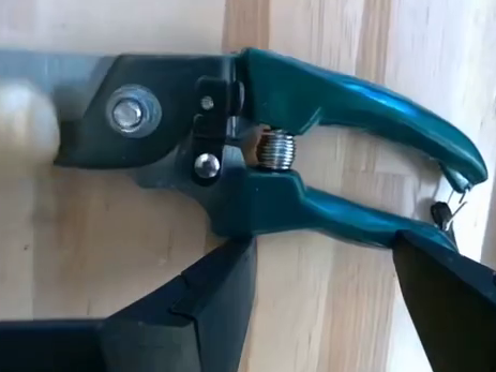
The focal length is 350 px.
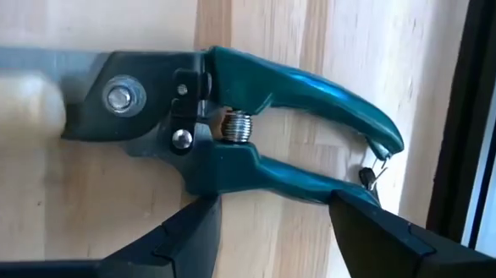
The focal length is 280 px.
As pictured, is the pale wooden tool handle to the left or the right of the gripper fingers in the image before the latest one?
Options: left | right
left
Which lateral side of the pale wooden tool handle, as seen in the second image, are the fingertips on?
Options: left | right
right
